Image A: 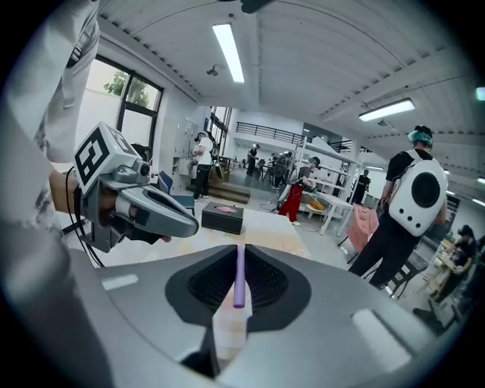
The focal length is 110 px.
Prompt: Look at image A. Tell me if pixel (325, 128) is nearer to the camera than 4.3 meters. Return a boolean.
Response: True

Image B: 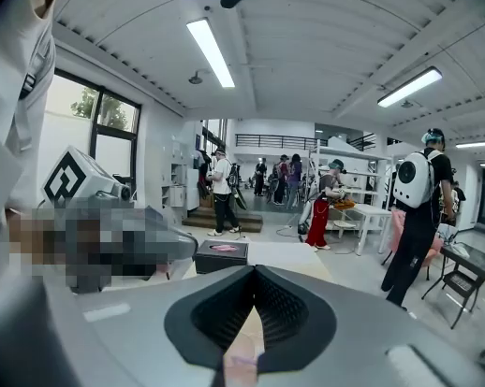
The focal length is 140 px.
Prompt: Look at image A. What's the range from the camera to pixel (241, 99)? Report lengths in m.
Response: Estimated at 2.87 meters.

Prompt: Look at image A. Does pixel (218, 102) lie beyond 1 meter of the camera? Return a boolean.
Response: True

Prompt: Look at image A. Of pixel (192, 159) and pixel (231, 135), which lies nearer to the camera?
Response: Pixel (192, 159), I think.

